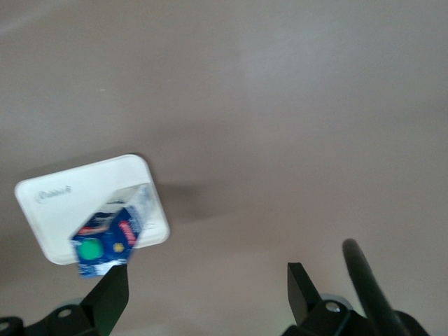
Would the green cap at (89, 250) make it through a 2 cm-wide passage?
No

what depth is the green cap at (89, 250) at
Roughly 408 mm from the viewpoint.

